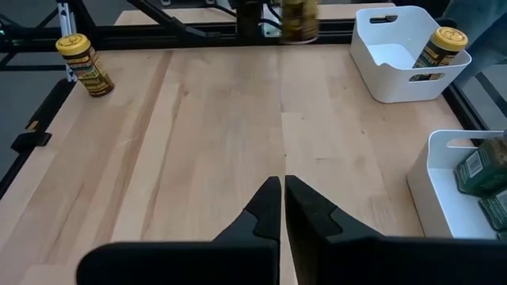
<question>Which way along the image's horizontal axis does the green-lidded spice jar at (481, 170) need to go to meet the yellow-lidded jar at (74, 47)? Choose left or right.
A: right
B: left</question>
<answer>B</answer>
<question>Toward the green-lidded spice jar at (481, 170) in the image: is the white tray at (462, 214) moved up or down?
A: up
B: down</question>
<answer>A</answer>
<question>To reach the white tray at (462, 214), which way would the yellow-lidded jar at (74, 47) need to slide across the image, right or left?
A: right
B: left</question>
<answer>A</answer>
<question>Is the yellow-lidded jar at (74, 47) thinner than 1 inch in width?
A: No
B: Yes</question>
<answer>A</answer>
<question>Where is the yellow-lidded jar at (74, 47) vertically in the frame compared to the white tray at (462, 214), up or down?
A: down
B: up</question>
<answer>B</answer>
